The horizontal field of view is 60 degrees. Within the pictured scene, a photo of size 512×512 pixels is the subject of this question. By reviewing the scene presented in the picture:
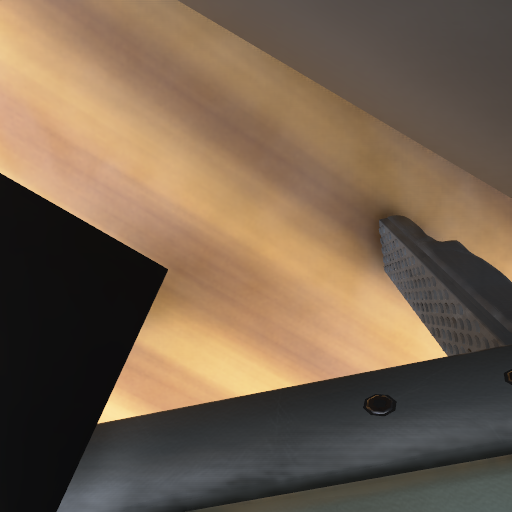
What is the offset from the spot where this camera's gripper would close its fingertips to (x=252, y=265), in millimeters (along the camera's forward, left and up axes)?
(-1, -1, 4)

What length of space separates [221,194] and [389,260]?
0.228 ft

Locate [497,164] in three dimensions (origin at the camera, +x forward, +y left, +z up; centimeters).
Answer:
(8.9, -4.8, 1.8)

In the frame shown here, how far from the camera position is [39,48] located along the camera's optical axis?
0.509ft

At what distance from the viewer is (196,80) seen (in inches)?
6.27

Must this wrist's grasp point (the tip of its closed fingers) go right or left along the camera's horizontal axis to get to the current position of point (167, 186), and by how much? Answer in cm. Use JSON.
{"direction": "left", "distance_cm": 3.2}

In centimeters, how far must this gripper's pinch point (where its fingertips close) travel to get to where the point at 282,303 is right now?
1.9

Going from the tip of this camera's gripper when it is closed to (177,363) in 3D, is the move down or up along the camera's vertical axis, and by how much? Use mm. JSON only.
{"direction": "down", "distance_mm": 41}

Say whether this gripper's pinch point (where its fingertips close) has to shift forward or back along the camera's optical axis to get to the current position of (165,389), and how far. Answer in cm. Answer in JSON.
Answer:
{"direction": "forward", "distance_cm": 1.9}

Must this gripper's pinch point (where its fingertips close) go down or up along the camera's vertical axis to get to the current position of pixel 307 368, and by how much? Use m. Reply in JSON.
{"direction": "down", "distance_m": 0.043}

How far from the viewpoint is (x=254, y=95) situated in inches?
6.35

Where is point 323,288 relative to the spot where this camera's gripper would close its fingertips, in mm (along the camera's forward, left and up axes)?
(3, -31, -6)

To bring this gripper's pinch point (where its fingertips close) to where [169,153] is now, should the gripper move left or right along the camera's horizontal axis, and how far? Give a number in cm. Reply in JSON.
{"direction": "left", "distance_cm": 3.0}

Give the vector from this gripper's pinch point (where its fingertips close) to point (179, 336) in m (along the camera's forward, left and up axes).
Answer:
(0.010, 0.031, -0.028)

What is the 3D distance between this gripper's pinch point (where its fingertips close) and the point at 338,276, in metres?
0.037

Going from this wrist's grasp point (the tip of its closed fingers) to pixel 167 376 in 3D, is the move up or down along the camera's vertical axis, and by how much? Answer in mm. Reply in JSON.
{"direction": "down", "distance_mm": 47}

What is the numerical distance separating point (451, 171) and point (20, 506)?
16.9 cm

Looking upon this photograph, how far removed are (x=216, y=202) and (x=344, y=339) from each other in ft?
0.270

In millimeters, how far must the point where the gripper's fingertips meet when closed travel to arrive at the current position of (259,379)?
52

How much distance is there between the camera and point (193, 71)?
6.23 inches
